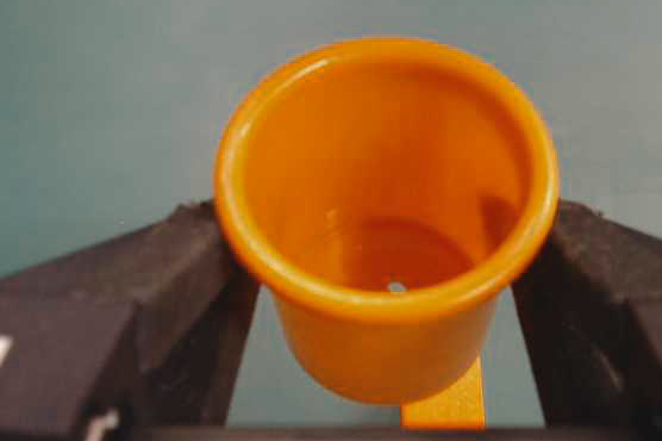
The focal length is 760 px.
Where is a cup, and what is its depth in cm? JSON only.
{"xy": [387, 171], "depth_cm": 15.6}
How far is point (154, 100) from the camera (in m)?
0.318
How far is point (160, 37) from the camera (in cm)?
34.0
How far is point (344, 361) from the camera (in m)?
0.127
